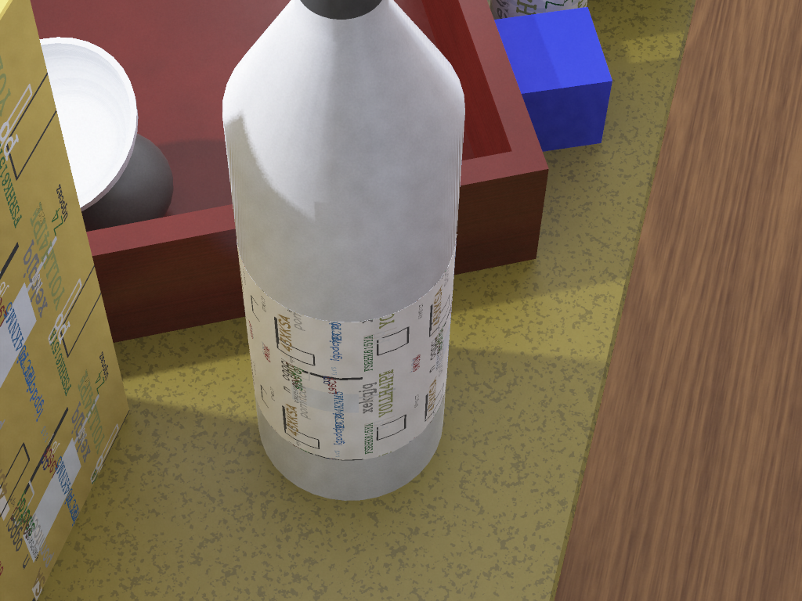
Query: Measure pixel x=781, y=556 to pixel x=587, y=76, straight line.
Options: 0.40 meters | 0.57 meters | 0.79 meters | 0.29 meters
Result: 0.79 meters
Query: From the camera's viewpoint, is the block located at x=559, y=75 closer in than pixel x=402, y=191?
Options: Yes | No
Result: No
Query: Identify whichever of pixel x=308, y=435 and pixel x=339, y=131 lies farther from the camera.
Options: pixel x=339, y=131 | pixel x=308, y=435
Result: pixel x=308, y=435
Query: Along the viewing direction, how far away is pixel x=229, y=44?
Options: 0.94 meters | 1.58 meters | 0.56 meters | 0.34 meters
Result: 0.94 meters
